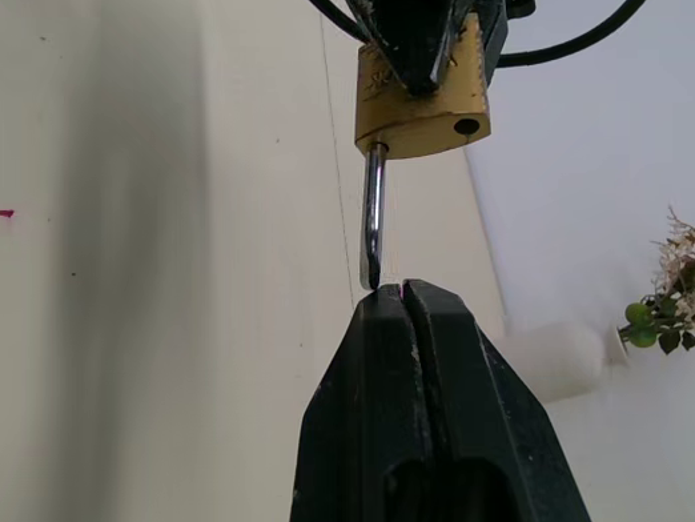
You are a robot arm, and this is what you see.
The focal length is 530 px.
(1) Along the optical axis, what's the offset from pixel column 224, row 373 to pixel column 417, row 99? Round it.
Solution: roughly -15 centimeters
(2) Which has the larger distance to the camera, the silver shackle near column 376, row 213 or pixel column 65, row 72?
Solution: pixel column 65, row 72
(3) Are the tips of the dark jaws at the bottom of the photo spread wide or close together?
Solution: Close together
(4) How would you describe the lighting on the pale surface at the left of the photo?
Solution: It is softly lit, with a blurry grey shadow running down it.
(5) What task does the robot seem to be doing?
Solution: Handling a padlock
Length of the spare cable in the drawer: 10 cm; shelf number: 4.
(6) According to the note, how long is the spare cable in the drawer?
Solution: 10 cm
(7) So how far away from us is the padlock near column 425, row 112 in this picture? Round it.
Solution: roughly 10 centimeters
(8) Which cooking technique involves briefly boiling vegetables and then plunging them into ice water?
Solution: Blanching
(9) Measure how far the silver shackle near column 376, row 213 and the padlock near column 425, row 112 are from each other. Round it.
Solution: roughly 2 centimeters
